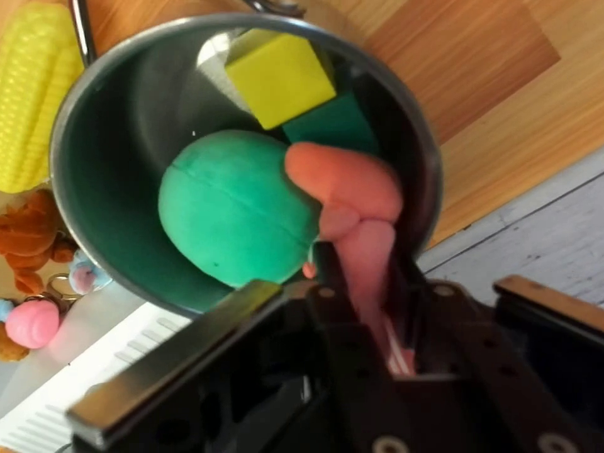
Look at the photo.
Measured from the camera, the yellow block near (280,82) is 16.9 centimeters away.
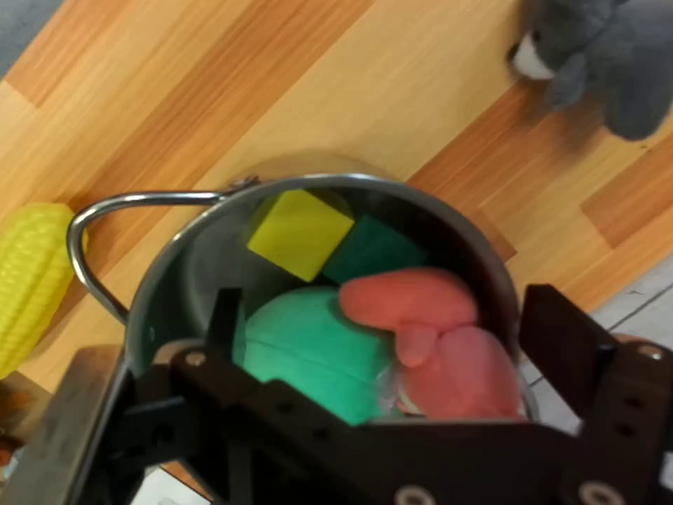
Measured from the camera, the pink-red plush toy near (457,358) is 16.7 centimeters away.
